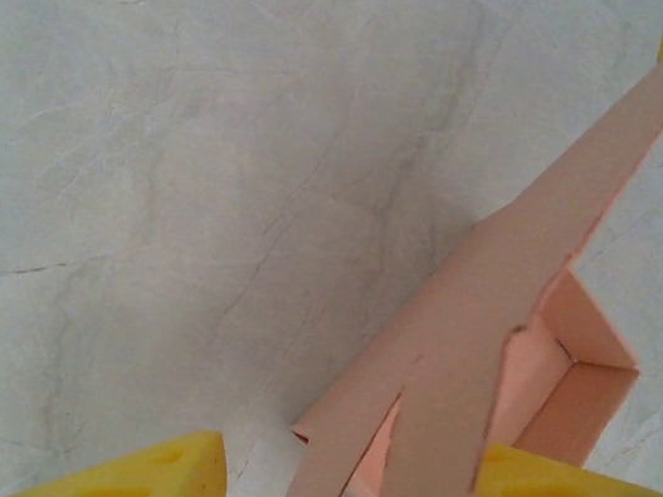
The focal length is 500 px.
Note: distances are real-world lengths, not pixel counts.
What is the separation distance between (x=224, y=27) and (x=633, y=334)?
30.2cm

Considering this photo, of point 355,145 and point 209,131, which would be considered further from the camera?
point 355,145

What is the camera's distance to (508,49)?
1.009 feet

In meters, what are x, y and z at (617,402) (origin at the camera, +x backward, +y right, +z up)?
(-0.246, 0.143, -0.077)

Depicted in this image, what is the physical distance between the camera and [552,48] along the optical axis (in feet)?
1.068

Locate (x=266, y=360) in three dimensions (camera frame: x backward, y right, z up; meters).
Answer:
(-0.214, -0.029, -0.049)

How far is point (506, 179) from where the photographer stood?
0.953 ft

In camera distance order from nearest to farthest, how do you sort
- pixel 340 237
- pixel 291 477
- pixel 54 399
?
pixel 54 399 → pixel 291 477 → pixel 340 237

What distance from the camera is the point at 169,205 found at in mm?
207

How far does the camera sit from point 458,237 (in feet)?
0.882

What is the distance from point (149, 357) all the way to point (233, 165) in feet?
0.296

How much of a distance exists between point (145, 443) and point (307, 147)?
0.148 m

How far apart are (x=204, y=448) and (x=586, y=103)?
340 mm

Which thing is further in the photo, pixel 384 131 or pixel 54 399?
pixel 384 131

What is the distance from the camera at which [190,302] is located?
0.204 metres

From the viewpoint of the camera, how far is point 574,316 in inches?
10.18

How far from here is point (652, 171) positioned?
35.0cm
